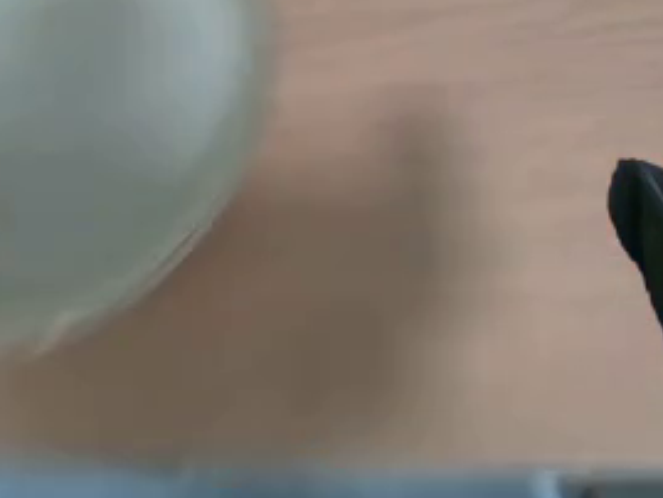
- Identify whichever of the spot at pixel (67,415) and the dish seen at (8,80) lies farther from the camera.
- The dish seen at (8,80).
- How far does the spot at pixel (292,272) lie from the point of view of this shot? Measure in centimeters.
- ~22.3 centimeters.
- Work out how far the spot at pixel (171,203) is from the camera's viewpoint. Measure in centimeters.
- ~23.2 centimeters.
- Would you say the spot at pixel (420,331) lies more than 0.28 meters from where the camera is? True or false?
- False.
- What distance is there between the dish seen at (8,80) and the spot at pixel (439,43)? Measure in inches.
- ~5.4 inches.
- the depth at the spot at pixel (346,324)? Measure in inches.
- ~8.5 inches.
